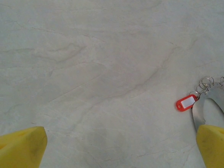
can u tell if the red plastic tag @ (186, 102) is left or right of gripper right
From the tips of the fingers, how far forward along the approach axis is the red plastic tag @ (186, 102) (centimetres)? about 16.7cm
